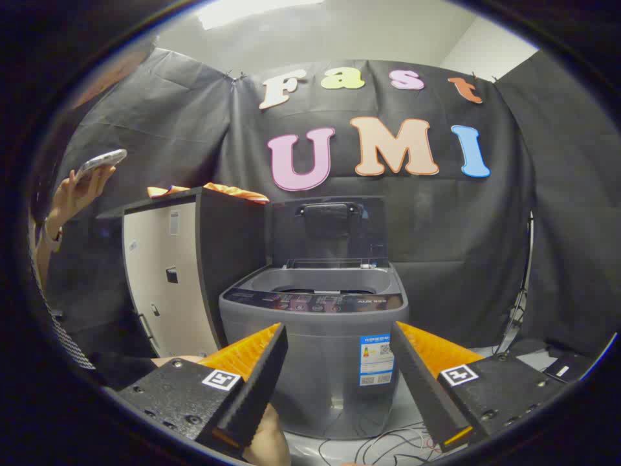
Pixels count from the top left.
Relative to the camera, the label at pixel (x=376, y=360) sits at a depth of 25 cm.
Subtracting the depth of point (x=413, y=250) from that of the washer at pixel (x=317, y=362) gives -42 cm.
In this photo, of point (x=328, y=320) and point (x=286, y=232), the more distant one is point (x=286, y=232).
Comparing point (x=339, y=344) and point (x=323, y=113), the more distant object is point (x=323, y=113).
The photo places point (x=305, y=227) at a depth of 61 cm.
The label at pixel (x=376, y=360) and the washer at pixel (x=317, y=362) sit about 9 cm from each other.
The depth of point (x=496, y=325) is 60 cm.
